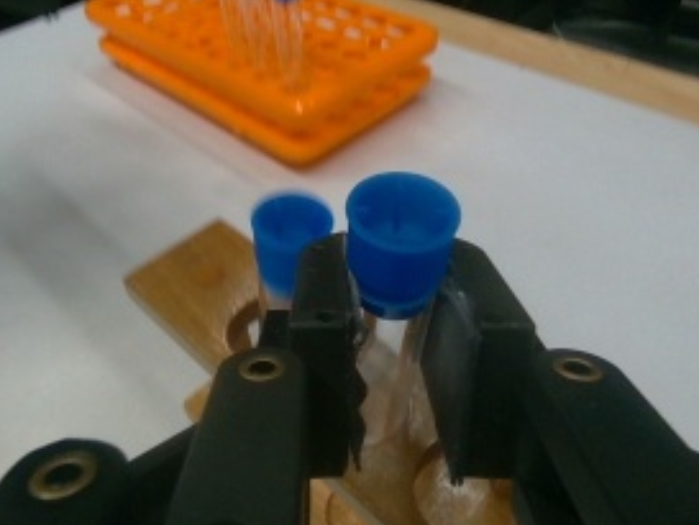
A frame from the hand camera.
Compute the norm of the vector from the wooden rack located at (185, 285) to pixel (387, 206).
0.094 m
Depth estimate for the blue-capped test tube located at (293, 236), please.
0.096 m
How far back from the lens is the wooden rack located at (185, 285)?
0.152 m
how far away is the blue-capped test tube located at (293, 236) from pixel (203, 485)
0.052 m
